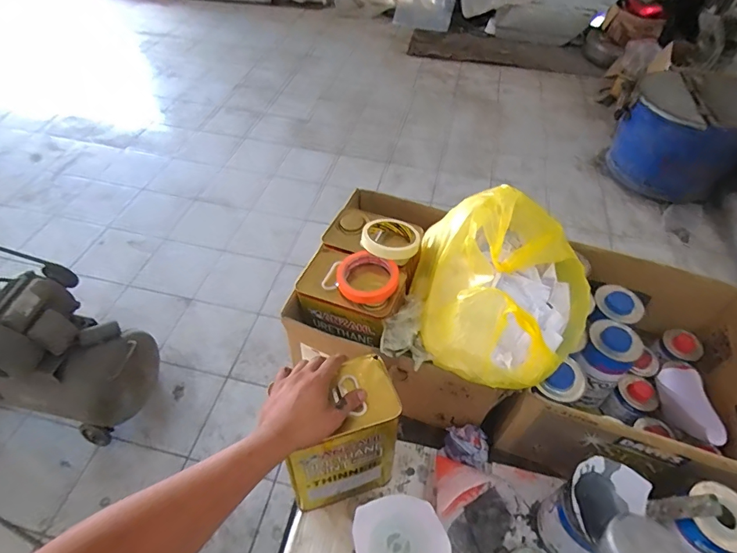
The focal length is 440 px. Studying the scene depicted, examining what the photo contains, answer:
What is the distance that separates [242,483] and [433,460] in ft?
1.408

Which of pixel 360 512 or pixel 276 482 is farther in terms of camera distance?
pixel 276 482

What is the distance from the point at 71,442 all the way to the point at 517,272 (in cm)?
150.3

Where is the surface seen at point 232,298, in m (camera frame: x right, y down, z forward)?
(-0.585, 0.094, 1.880)

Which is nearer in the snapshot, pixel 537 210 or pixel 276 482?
pixel 537 210

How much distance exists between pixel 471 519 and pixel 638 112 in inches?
96.64

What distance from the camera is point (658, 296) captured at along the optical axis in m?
0.902

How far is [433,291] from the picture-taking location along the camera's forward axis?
0.721 m

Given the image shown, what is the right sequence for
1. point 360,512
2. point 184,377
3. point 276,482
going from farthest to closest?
point 184,377
point 276,482
point 360,512

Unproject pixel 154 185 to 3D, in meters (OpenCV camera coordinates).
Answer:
(-1.106, -0.474, 2.267)

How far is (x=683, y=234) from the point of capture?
2243 mm

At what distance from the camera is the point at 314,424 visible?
53.4cm

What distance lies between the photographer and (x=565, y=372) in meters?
0.678

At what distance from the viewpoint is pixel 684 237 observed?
7.327 ft

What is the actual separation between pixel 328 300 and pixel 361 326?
70 mm

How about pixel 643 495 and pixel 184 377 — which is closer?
pixel 643 495

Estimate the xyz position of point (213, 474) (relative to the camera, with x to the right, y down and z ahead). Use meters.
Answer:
(-0.156, 0.200, 0.441)

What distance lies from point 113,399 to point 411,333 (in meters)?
1.044

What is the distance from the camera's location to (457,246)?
72.0 centimetres

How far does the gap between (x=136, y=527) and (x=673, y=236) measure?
2.647m

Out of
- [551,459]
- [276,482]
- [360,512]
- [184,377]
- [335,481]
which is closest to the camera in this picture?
[360,512]

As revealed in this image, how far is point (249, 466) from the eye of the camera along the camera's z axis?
1.540 ft

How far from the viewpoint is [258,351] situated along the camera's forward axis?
1742 millimetres
